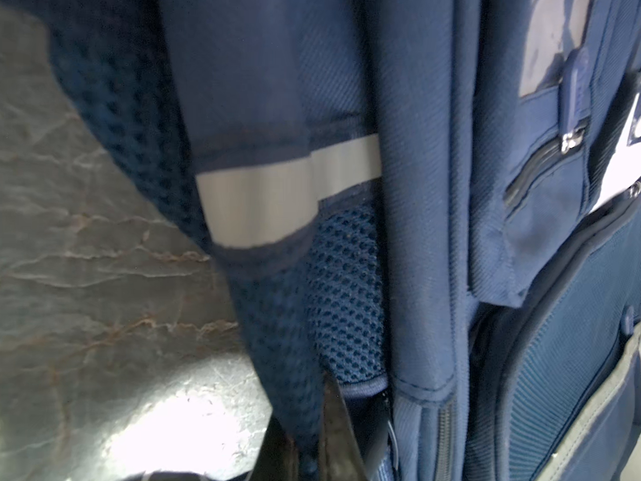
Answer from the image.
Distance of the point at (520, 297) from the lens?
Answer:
10.6 cm
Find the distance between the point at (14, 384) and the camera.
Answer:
6.7 cm
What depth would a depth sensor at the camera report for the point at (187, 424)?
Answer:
9.5 cm
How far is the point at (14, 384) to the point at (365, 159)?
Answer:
9.6 cm
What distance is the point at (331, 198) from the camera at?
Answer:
6.9 cm
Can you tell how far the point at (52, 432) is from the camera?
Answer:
7.3 cm
